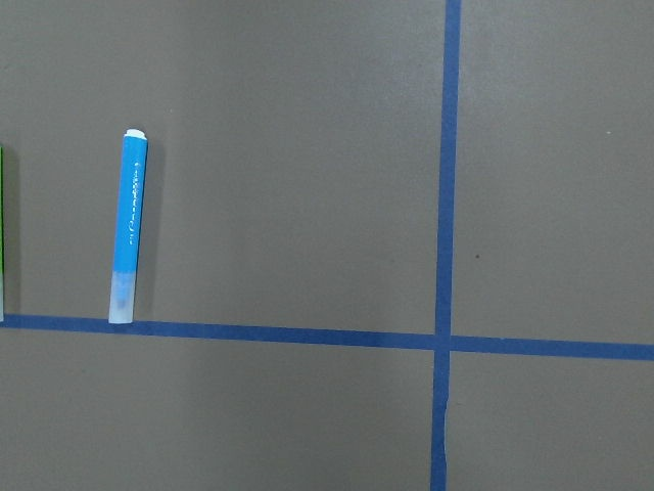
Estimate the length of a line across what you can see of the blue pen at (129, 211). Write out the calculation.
Actual span: about 13.3 cm
Endpoints: (120, 322), (136, 129)
Span in the image = sqrt((136 - 120)^2 + (322 - 129)^2) = 194 px
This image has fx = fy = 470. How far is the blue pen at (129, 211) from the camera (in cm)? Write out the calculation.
Depth = focal length * actual span / span in the image = 470 * 13.3 / 194 = 32.2 cm
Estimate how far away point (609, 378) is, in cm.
29.7
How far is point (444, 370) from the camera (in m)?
0.31
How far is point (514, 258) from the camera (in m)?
0.31
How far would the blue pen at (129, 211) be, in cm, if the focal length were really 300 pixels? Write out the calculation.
Depth = focal length * actual span / span in the image = 300 * 13.3 / 194 = 20.6 cm
